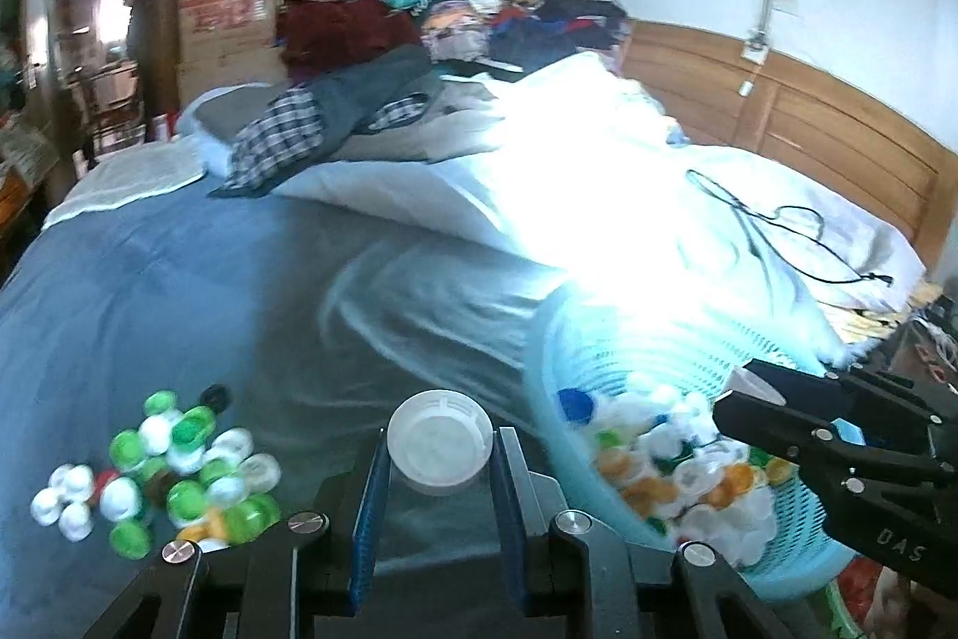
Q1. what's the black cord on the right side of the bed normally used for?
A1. It's normally used to carry electrical power or a signal to a device.

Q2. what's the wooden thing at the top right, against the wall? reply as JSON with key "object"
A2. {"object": "headboard"}

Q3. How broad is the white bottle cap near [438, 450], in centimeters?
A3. 2.9 cm

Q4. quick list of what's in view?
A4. A bed with a blue-grey sheet, loose bottle caps, a light blue basket of caps, clothes, a black cable, a wooden headboard and black grippers.

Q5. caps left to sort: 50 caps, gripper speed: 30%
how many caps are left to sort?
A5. 50 caps

